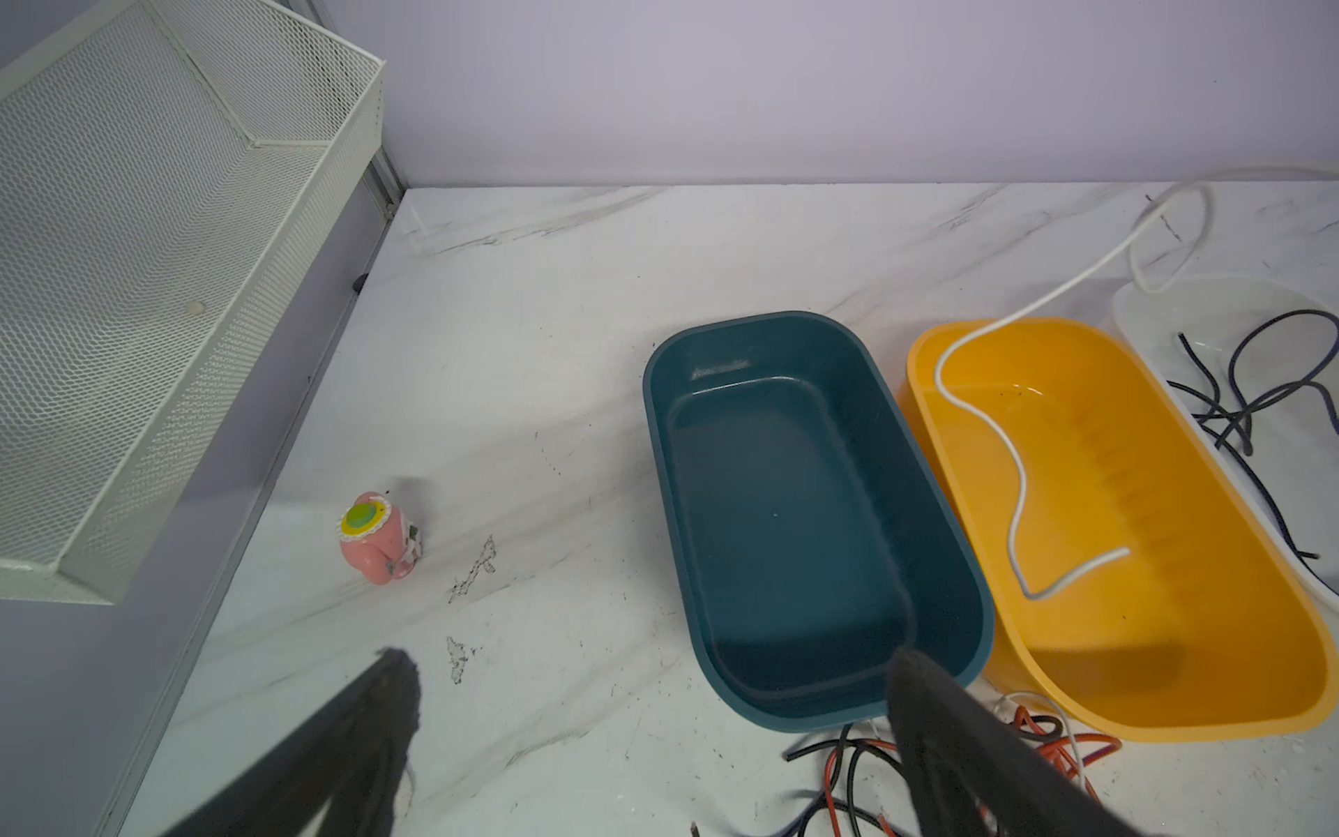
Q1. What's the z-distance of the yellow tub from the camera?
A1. 29.1 cm

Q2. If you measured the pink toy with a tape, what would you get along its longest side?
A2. 5.8 cm

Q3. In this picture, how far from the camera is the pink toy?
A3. 29.4 cm

